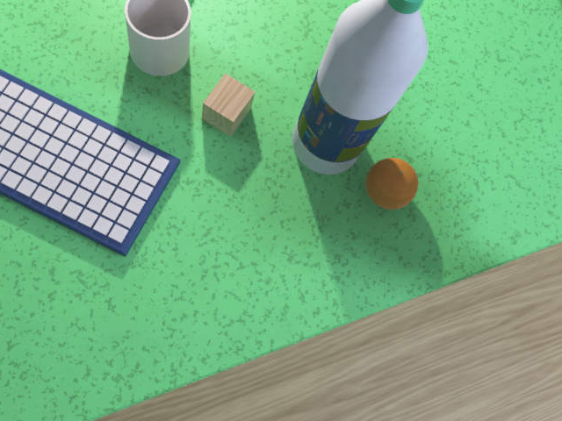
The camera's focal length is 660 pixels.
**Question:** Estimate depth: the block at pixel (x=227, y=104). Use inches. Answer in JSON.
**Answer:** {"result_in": 30.2}

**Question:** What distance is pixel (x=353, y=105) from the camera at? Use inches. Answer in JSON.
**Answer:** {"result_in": 24.9}

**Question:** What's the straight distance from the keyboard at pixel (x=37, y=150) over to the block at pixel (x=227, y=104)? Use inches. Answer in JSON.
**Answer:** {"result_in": 8.8}

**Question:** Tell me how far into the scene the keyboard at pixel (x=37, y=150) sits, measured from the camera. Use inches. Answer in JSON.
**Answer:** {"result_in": 29.2}

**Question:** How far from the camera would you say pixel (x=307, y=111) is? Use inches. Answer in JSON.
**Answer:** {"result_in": 28.2}

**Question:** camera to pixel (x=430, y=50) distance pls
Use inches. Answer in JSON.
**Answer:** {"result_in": 34.7}

